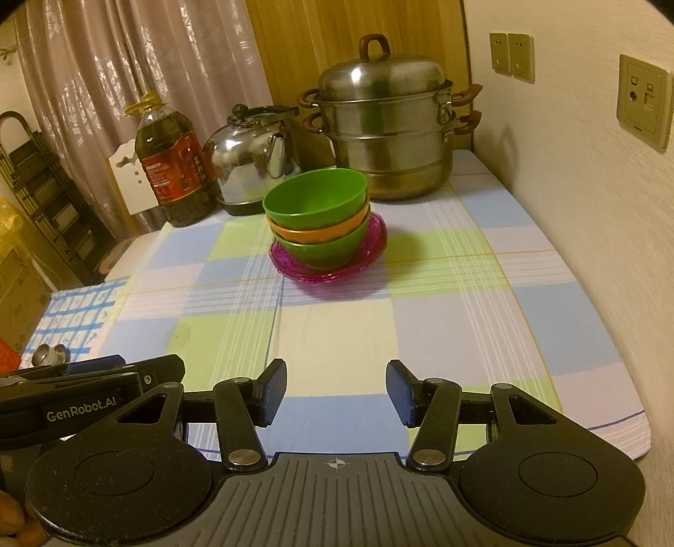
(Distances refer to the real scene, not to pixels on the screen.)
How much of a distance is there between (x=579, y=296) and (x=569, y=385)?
15.3 centimetres

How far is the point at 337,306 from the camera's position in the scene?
441 mm

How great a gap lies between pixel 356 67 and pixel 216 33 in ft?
4.28

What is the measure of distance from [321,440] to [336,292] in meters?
0.22

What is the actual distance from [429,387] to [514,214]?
55.0 centimetres

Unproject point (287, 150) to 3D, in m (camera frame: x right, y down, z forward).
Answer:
(-0.104, -0.319, 0.662)

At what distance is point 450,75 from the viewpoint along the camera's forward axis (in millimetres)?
613

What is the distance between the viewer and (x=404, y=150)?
0.52 m

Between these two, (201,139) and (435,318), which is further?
(201,139)

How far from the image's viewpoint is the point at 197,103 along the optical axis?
1.40 meters

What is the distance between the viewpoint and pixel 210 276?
1.838 feet

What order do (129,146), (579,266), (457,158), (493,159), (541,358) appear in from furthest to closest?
(129,146) → (457,158) → (493,159) → (579,266) → (541,358)

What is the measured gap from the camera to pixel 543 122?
38.2cm

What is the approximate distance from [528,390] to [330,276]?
28.9 cm

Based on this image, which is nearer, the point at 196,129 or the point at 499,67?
the point at 499,67

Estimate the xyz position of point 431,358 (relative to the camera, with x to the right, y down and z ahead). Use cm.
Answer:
(11.3, 7.9, 35.0)

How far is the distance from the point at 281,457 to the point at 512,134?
2.244ft

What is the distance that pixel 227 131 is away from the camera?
628 mm

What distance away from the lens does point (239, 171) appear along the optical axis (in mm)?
638

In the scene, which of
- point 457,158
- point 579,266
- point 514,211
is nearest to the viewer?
point 579,266

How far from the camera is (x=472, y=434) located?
0.851ft

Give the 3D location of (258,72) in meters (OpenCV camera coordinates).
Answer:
(-0.387, -1.118, 1.295)
